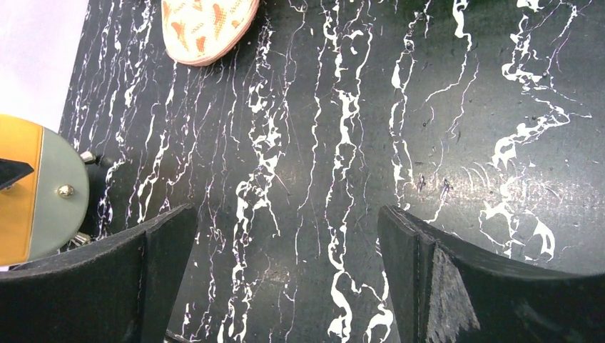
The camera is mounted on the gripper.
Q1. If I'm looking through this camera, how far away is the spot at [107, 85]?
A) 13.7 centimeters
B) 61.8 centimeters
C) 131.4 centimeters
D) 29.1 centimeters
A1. B)

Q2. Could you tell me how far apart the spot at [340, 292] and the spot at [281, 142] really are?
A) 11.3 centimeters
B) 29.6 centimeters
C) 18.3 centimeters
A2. C)

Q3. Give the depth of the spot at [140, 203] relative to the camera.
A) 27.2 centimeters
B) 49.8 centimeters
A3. B)

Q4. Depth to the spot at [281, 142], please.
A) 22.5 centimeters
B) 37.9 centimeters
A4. B)

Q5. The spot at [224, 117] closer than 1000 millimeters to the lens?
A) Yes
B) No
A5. A)

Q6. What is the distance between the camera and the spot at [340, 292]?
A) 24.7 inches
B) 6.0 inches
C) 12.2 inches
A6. C)

